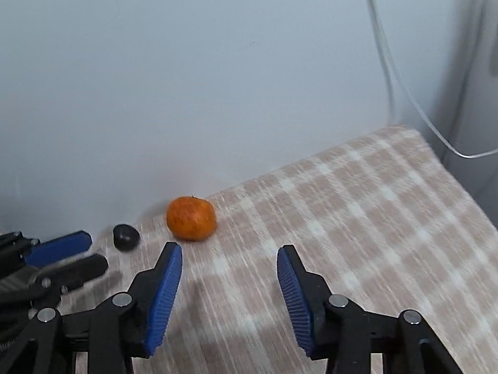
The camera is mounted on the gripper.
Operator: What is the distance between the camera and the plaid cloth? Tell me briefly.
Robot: Along the camera's viewing axis, the plaid cloth is 7 inches out.
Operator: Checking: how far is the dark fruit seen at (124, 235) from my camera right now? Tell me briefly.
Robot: The dark fruit seen at (124, 235) appears at a camera distance of 8 inches.
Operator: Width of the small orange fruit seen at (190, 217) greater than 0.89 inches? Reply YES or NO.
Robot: YES
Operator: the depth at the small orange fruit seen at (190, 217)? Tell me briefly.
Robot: The camera is separated from the small orange fruit seen at (190, 217) by 7 inches.
